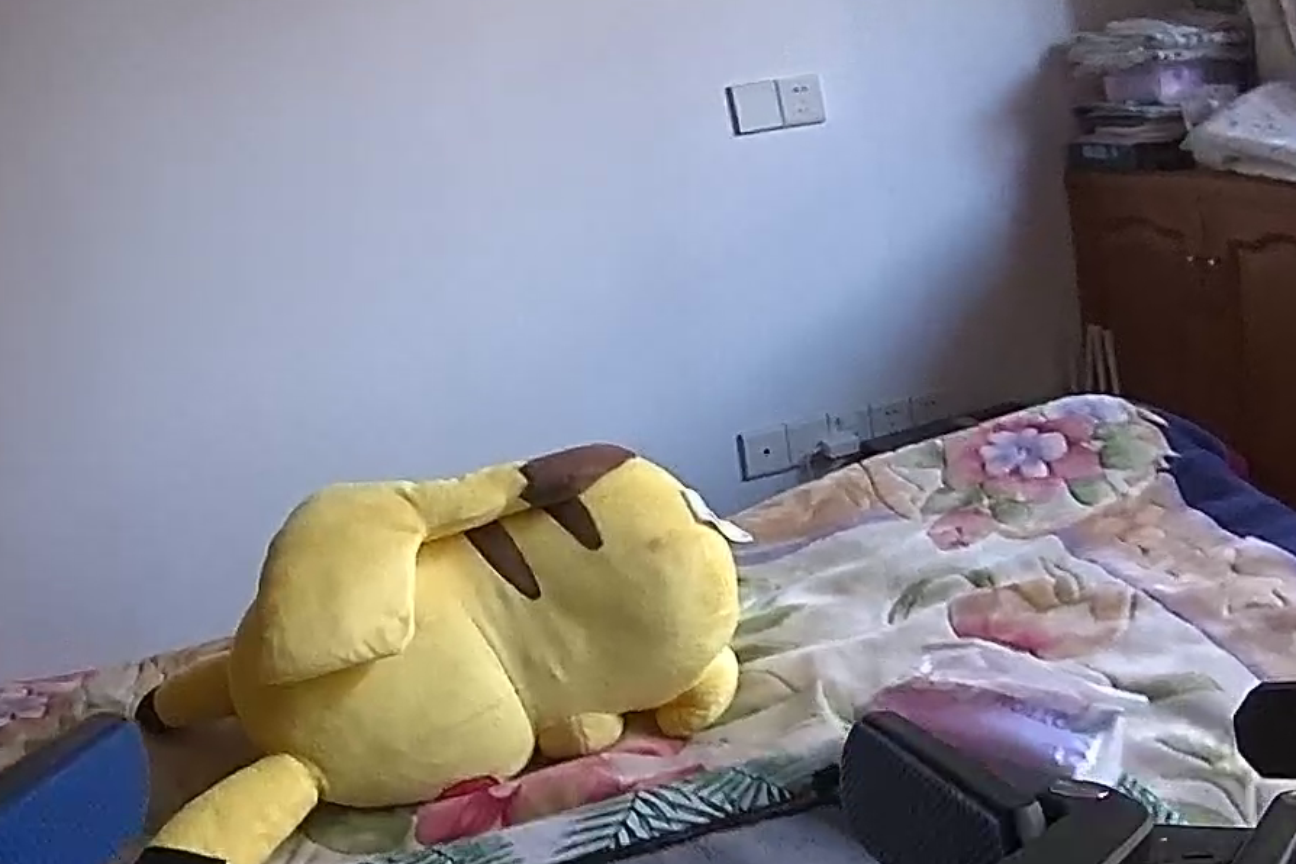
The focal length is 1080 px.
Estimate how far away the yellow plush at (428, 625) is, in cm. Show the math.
Physical size ≈ 22.6 cm
Opposite edges: (382, 484), (479, 776)
Size in pixels = √((479 - 382)² + (776 - 484)²) = 308 px
Distance from the camera = focal length · physical size / size in pixels = 1080 · 22.6 / 308 = 79.2 cm
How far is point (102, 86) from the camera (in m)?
1.603
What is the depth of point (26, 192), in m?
1.628
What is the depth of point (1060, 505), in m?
0.998
